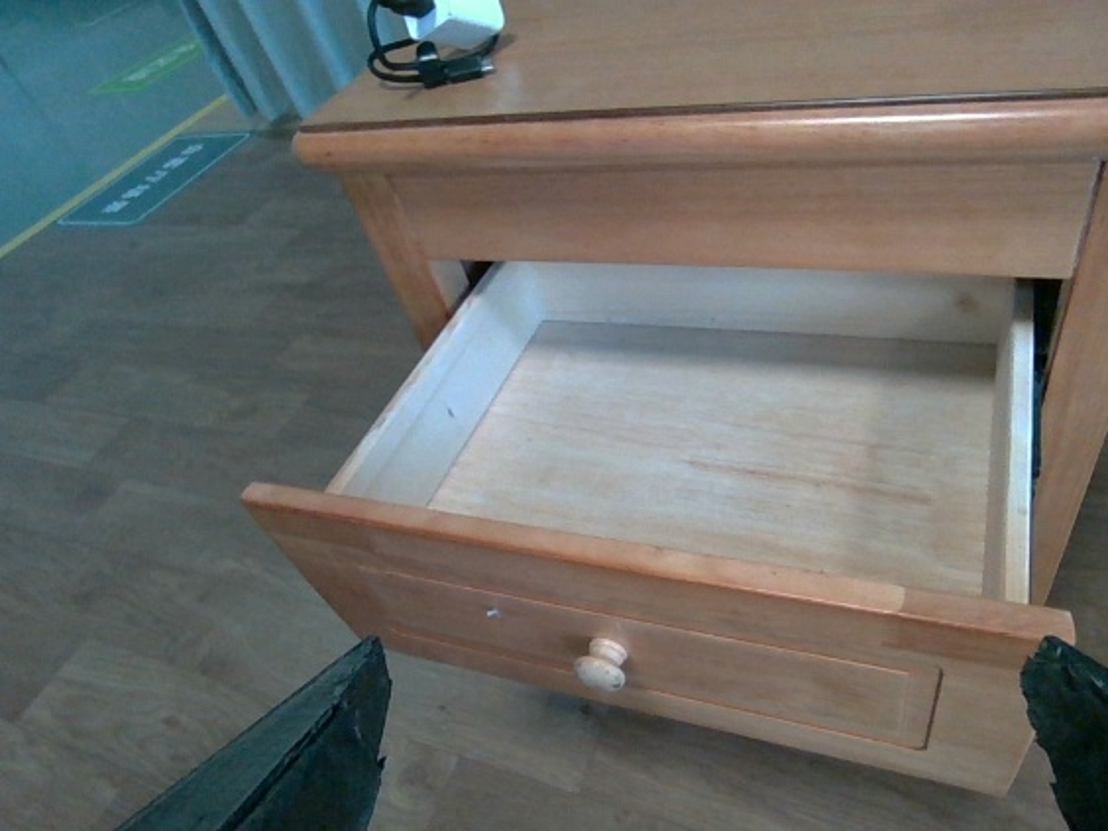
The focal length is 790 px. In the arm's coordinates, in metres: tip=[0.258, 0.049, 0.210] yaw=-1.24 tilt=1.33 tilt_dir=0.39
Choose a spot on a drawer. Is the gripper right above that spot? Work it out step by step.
Drawer: at (668, 592)
Spot straight below the gripper: below the image
Offset right in the image ~ -0.028 m
Offset up in the image ~ 0.141 m
Image right, in the arm's axes = (cos(yaw), sin(yaw)) = (cos(-1.24), sin(-1.24)) = (0.325, -0.946)
Image up, in the arm's axes = (-sin(yaw), cos(yaw)) = (0.946, 0.325)
Move = offset right * image right + offset up * image up = -0.028 * (0.325, -0.946) + 0.141 * (0.946, 0.325) = (0.124, 0.072) m
Goal = tip + move = (0.258, 0.049) + (0.124, 0.072) = (0.382, 0.121) m
Distance to move = sqrt(0.124**2 + 0.072**2) = 0.143 m
Lined up (within 0.02 m)? 0.143 >= 0.02, so no
